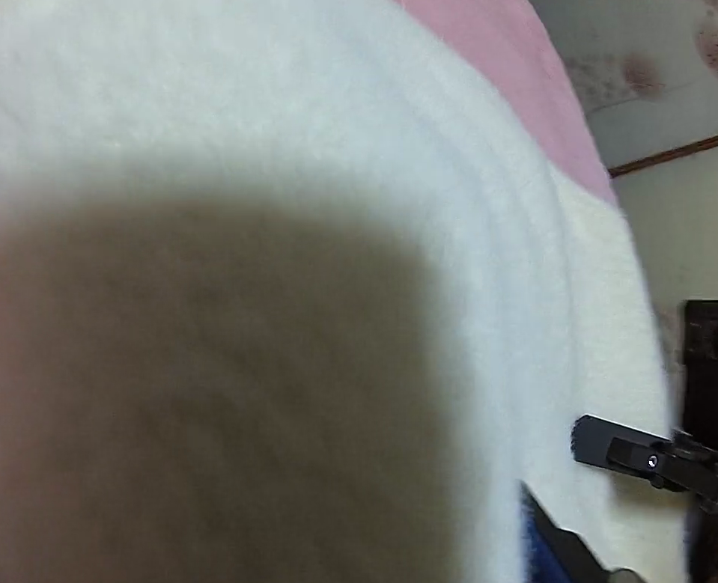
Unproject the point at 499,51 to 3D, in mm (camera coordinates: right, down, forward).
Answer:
(115, -193, 321)

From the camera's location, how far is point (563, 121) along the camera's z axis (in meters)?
0.389

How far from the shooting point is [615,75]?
3.573ft

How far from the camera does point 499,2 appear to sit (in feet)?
1.325

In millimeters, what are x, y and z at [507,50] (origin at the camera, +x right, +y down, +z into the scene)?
(129, -205, 338)

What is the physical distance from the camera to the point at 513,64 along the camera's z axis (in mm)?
335

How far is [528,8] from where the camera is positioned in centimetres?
50.9

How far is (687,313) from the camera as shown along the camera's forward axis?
0.246 metres

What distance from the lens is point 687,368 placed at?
233 mm

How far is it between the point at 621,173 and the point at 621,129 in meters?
0.131

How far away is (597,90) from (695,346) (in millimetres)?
1219

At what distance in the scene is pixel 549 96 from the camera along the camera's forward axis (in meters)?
0.381

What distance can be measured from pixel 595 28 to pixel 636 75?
204mm

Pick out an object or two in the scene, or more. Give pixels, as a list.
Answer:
- folded white fluffy garment (233, 164)

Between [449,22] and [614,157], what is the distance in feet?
3.638
